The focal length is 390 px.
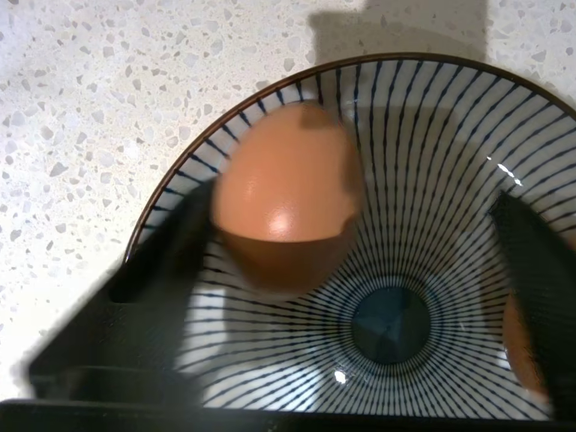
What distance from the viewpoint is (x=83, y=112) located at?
0.477ft

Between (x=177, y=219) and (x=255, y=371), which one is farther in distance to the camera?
(x=255, y=371)

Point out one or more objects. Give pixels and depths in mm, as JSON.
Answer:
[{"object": "striped plate", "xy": [445, 150], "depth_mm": 139}]

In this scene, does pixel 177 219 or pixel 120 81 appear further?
pixel 120 81

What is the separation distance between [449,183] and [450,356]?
0.069m

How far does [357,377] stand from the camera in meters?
0.150

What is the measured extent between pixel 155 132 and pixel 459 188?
11.5 cm

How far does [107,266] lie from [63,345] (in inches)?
3.44

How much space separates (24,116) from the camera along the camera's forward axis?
5.74 inches

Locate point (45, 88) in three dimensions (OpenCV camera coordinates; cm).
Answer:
(-8.6, -4.5, 14.5)

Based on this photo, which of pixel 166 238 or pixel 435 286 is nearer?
pixel 166 238

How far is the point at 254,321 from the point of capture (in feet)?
0.487

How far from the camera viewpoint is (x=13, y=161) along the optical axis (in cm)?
14.7

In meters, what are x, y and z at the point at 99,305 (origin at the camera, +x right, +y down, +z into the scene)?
(-0.035, 0.017, 0.075)

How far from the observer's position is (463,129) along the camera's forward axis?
0.135 metres

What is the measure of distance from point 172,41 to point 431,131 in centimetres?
9.9

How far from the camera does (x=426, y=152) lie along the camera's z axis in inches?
5.51

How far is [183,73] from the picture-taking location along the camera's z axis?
0.144 m
